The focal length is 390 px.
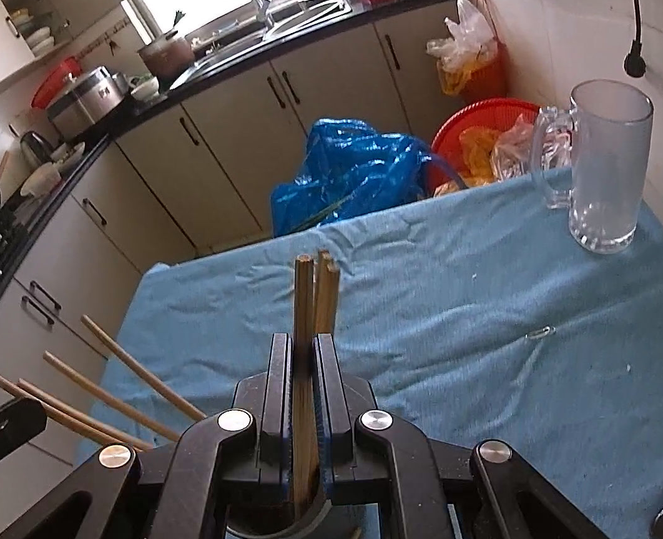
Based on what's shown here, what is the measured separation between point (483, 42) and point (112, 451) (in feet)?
3.609

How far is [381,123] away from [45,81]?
1.538 metres

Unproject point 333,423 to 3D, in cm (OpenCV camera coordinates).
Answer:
(0.1, 3.5, 8.3)

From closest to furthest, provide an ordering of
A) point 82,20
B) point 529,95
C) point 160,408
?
1. point 160,408
2. point 529,95
3. point 82,20

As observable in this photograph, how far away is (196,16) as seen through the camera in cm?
149.5

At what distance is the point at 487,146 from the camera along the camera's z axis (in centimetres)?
73.8

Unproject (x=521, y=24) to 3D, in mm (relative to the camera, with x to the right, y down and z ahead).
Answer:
(471, -567, 692)

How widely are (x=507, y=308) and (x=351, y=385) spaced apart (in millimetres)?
272

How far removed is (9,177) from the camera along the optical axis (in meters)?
1.223

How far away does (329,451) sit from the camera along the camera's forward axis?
0.077 metres

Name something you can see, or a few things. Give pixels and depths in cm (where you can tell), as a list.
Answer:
- red basket (478, 117): 73.6 cm
- blue plastic bag (353, 169)
- glass mug (608, 162)
- dark cup (268, 523): 18.3 cm
- blue cloth (459, 313): 34.0 cm

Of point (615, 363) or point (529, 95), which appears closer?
point (615, 363)

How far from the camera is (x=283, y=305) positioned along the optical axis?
424 millimetres

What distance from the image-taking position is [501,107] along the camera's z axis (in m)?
0.708

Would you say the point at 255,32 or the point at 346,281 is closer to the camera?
the point at 346,281

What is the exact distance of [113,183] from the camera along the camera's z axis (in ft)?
4.196

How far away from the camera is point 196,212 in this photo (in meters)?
1.606

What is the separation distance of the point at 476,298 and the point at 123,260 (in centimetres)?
129.9
